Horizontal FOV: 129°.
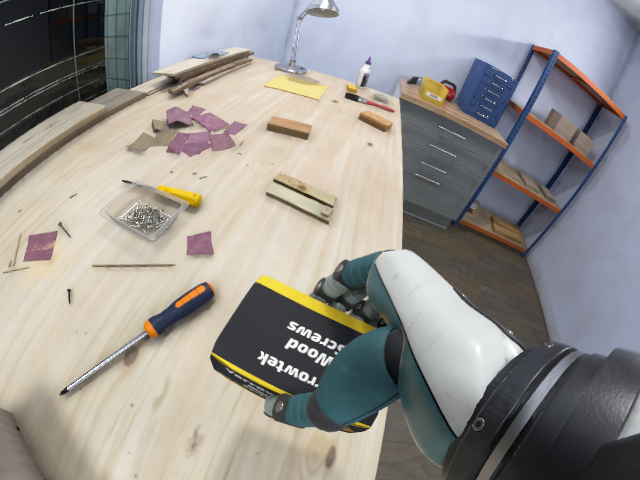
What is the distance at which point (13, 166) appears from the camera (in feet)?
1.14

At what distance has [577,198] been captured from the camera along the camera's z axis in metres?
1.75

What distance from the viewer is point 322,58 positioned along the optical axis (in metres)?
1.99

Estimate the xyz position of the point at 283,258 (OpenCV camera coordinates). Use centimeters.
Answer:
(-5.7, 2.9, 43.8)

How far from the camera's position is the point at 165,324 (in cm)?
29.8

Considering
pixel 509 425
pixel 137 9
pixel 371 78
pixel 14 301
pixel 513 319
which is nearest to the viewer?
pixel 509 425

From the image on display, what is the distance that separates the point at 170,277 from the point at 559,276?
2676 millimetres

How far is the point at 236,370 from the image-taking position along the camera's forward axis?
0.15 metres

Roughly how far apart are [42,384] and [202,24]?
1.36 m

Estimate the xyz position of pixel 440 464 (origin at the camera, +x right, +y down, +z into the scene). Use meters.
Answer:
(0.034, 0.064, 0.058)

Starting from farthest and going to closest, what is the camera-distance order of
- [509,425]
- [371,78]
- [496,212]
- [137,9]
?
[496,212] → [371,78] → [137,9] → [509,425]

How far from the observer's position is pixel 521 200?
92.14 inches

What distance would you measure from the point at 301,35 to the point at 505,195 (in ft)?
7.79

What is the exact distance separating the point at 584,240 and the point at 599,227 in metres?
0.18

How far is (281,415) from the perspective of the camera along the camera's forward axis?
12.6 centimetres

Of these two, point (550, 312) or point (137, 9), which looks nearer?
point (137, 9)

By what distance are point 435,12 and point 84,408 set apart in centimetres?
256.0

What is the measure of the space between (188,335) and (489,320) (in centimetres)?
33.6

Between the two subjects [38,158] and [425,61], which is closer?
[38,158]

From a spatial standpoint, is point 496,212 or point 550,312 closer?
point 550,312

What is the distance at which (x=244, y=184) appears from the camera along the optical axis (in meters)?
0.54

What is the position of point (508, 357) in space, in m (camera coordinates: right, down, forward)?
(0.053, 0.033, 0.063)

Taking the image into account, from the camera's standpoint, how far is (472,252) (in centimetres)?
212.0
